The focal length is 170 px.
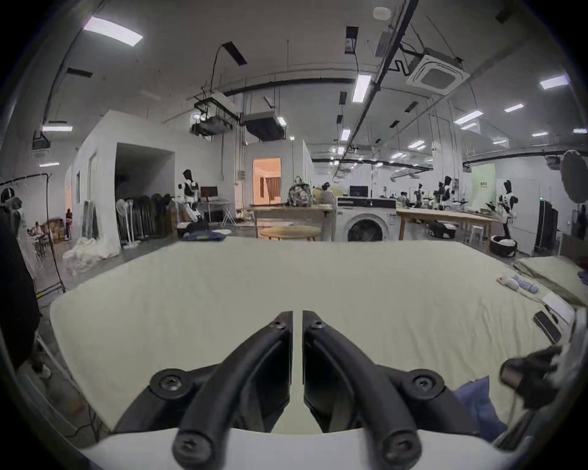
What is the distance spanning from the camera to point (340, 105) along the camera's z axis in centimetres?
626.8

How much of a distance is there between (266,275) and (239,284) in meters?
0.108

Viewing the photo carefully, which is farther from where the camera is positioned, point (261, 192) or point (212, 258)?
point (261, 192)

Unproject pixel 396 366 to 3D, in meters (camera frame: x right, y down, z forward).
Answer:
(0.188, 0.242, 0.225)

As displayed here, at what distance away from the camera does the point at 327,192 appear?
243.47 inches

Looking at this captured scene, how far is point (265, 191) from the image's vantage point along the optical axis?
6.914 m

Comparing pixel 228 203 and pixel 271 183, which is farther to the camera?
pixel 271 183

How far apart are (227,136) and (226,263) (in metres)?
6.619

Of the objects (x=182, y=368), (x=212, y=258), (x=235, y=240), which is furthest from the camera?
(x=235, y=240)

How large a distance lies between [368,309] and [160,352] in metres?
0.496

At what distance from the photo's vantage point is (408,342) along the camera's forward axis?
27.4 cm

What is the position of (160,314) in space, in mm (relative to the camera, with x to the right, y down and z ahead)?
(-342, 201, 328)

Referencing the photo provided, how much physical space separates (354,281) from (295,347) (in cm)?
33.4

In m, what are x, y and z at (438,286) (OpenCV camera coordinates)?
(0.501, 0.179, 0.455)

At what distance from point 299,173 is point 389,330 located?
257.12 inches

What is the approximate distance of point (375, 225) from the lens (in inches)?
61.55

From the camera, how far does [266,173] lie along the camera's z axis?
671.2cm

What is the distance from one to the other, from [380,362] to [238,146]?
7053 mm

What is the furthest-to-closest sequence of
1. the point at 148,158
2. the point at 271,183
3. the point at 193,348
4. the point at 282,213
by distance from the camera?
the point at 271,183 → the point at 148,158 → the point at 282,213 → the point at 193,348

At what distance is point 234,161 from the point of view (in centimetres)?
579.7

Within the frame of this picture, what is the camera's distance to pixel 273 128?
513.1 cm

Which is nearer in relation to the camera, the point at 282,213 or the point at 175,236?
the point at 282,213

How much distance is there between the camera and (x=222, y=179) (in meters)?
5.942
